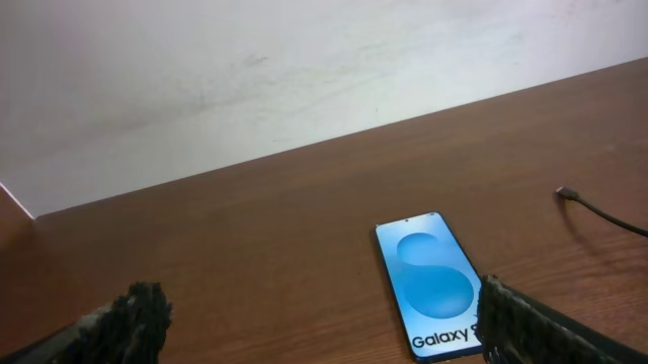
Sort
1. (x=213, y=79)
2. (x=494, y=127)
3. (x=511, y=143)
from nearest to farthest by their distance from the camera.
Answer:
(x=511, y=143) < (x=494, y=127) < (x=213, y=79)

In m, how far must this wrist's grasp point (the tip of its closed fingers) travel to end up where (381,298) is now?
0.216

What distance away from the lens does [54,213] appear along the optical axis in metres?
0.644

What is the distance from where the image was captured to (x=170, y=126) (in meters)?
0.593

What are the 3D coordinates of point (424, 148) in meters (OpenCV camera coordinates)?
(0.155, -0.054, 0.510)

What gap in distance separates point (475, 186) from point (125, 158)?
1.970 ft

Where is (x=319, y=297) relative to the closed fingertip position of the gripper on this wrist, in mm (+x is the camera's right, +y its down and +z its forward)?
(-4, 75, 215)

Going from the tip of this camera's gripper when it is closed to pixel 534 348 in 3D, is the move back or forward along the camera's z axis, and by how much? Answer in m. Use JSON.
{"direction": "back", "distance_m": 0.023}

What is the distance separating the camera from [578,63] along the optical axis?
0.600 metres

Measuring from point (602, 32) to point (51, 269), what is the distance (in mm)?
977

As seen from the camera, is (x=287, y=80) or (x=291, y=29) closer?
(x=291, y=29)

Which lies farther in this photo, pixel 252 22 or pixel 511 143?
pixel 252 22

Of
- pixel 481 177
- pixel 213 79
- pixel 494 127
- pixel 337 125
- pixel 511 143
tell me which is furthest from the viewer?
pixel 337 125

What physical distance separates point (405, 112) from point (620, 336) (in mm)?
464

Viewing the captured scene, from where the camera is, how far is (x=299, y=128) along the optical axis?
61.5cm

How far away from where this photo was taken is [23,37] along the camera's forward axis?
50.7 cm

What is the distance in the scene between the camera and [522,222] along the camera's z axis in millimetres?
330

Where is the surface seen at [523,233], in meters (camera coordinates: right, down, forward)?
(0.194, 0.049, 0.318)

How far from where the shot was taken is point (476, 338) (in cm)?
24.1

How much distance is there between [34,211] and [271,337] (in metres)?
0.651

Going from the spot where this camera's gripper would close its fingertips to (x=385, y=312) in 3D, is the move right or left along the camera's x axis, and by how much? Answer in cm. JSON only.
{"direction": "right", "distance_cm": 5.3}

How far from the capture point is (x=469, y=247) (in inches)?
12.58

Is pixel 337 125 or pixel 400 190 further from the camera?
pixel 337 125

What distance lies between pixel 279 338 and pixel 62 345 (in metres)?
0.246

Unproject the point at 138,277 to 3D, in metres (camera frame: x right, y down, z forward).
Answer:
(-0.231, 0.118, 0.404)

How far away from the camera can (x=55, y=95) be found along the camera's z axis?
21.67 inches

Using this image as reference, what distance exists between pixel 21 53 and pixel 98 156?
0.624 feet
